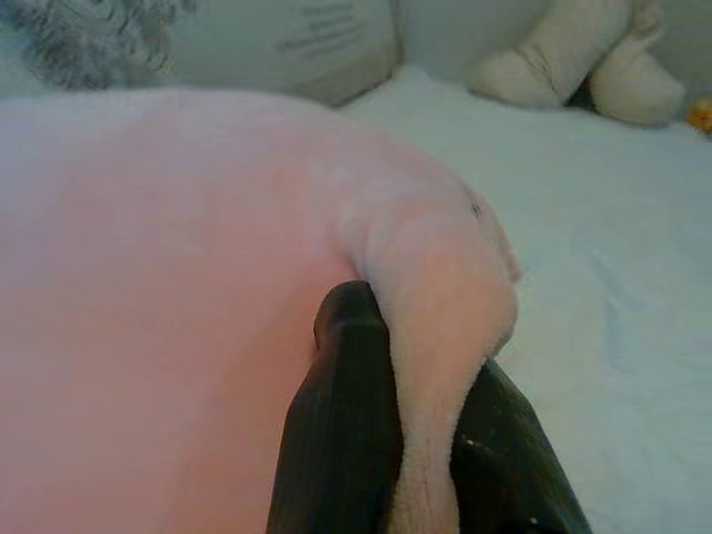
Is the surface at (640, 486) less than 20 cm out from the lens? No.
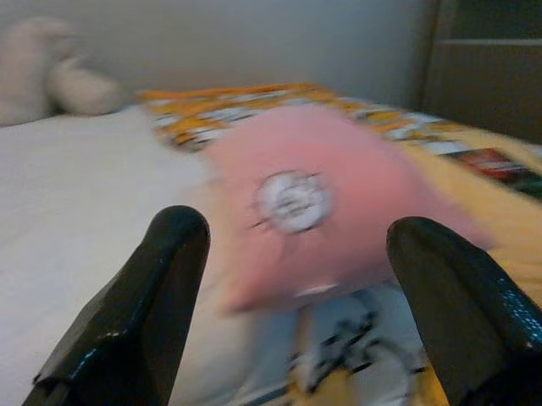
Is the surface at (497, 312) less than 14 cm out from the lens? Yes.
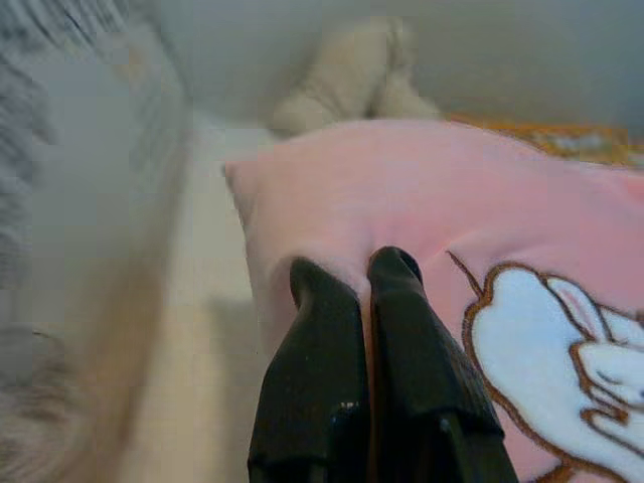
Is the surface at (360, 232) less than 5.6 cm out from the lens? No.
